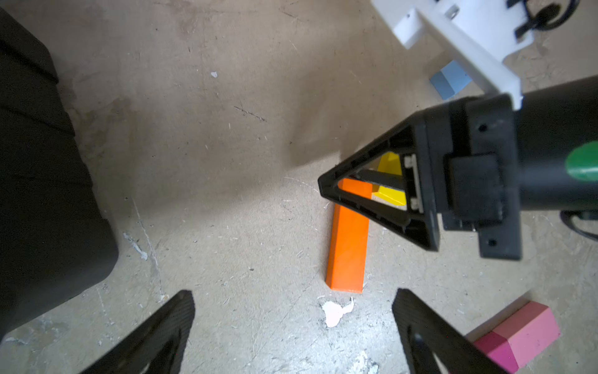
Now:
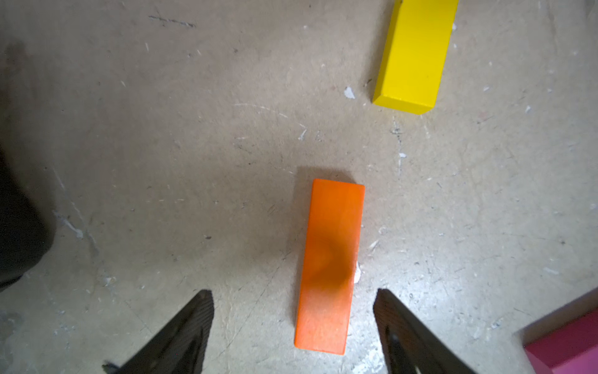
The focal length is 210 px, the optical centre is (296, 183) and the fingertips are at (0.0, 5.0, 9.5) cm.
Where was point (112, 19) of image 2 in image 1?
[207, 102]
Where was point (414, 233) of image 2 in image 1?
[388, 280]
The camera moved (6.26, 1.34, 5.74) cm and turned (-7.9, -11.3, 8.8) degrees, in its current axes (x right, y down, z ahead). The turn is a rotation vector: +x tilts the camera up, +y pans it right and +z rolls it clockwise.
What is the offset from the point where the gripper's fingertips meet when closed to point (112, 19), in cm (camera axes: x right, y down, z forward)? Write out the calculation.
Match in image 1: (207, 102)
Lens distortion: small
Corrected for the turn = (207, 102) rotated by (7.9, 11.3, -8.8) degrees = (236, 85)
Parallax in x = 236 − 112 = 124 px
Pixels from centre = 236 − 296 = -60 px
Depth = (focal length × move right − pixels from centre × move ahead) ÷ parallax = (210 × 6.26 − (-60) × 5.74) ÷ 124 = (1314.6 − (-344.4)) ÷ 124 = 1659 ÷ 124 = 13.4 cm
Right of the camera ≈ -11.8 cm
Down from the camera ≈ -9.9 cm
Offset = (right, down, depth) − fingertips = (-11.8, -9.9, 13.4) − (0.0, 5.0, 9.5) = (-11.8, -14.9, 3.9) cm
Between the fingers? no
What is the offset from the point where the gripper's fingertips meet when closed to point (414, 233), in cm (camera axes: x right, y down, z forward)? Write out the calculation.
Match in image 1: (388, 280)
Lens distortion: small
Corrected for the turn = (388, 280) rotated by (7.9, 11.3, -8.8) degrees = (449, 237)
Parallax in x = 449 − 414 = 35 px
Pixels from centre = 449 − 296 = 153 px
Depth = (focal length × move right − pixels from centre × move ahead) ÷ parallax = (210 × 6.26 − 153 × 5.74) ÷ 35 = (1314.6 − 878.22) ÷ 35 = 436.38 ÷ 35 = 12.5 cm
Right of the camera ≈ 7.0 cm
Down from the camera ≈ 2.7 cm
Offset = (right, down, depth) − fingertips = (7.0, 2.7, 12.5) − (0.0, 5.0, 9.5) = (7.0, -2.3, 3.0) cm
Between the fingers? no
